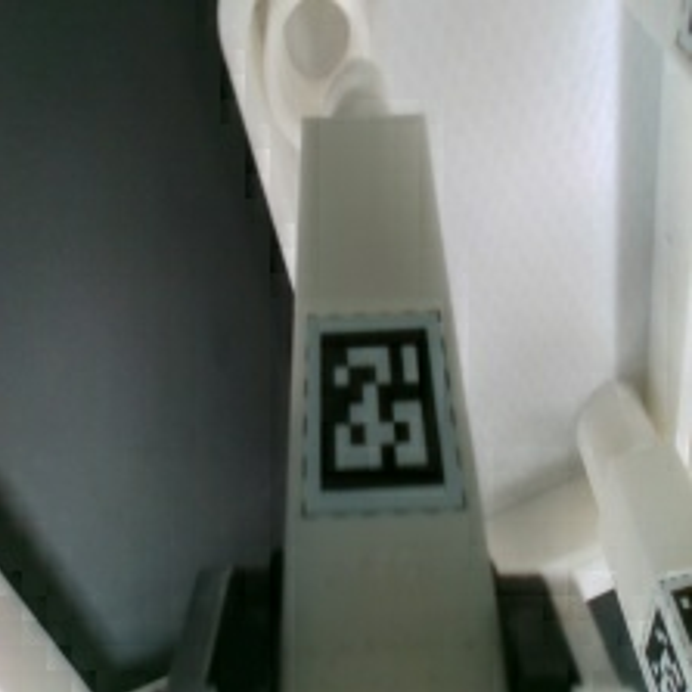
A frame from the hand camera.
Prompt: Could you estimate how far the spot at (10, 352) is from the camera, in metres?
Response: The camera is 0.217 metres from the spot at (10, 352).

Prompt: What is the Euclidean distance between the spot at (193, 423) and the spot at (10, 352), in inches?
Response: About 3.1 inches, straight-line.

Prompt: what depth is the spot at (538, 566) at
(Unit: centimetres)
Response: I'd say 25.6 centimetres.

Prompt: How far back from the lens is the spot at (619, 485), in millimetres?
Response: The camera is 228 millimetres from the spot at (619, 485).

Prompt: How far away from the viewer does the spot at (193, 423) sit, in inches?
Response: Its depth is about 9.5 inches.

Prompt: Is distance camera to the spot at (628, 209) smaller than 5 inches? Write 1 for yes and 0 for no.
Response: 0

